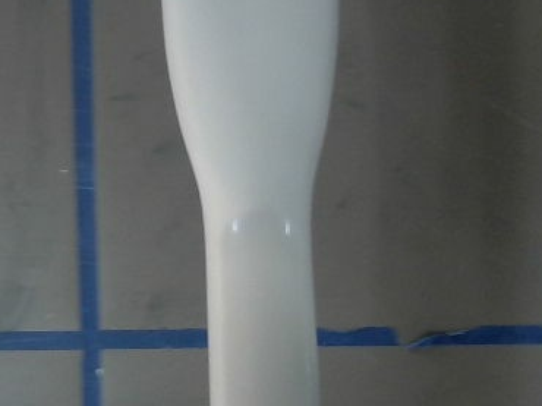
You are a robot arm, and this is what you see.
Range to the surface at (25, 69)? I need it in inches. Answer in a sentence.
The camera sees the surface at (25, 69) at a depth of 12.4 in.

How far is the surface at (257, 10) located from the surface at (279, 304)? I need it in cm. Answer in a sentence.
Taking depth into account, the surface at (257, 10) and the surface at (279, 304) are 6.3 cm apart.

